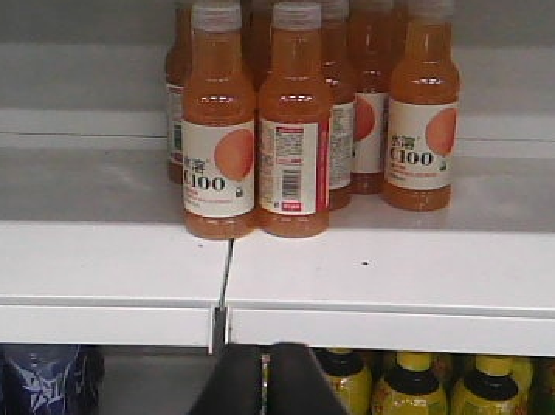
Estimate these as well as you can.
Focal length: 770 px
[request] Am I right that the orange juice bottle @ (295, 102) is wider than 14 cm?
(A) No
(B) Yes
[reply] A
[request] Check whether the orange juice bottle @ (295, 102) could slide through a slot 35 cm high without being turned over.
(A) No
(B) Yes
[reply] B
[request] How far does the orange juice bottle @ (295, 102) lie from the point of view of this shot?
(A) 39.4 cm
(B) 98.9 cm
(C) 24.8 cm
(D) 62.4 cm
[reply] D
